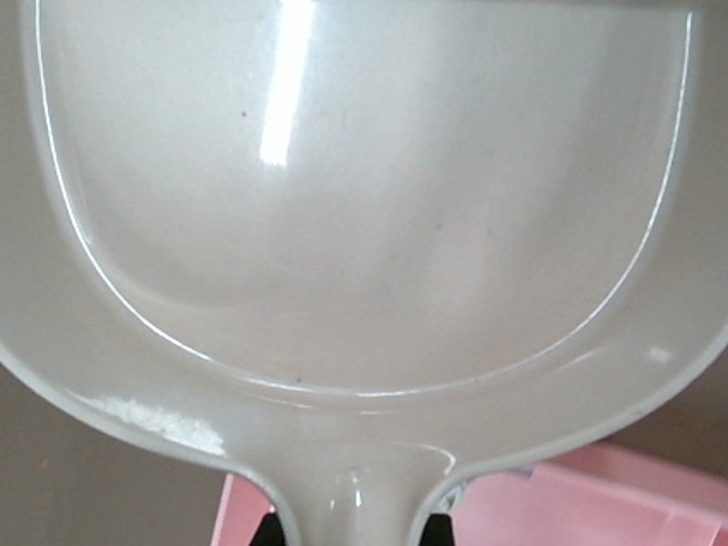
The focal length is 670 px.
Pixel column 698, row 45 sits 205 millimeters from the camera.
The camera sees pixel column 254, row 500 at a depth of 373 millimeters.
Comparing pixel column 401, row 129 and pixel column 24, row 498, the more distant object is pixel column 24, row 498.
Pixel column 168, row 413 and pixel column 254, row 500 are 229 millimeters apart.
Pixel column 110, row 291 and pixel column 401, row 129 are 103 millimeters apart.
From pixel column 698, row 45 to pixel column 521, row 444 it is 138 millimeters.
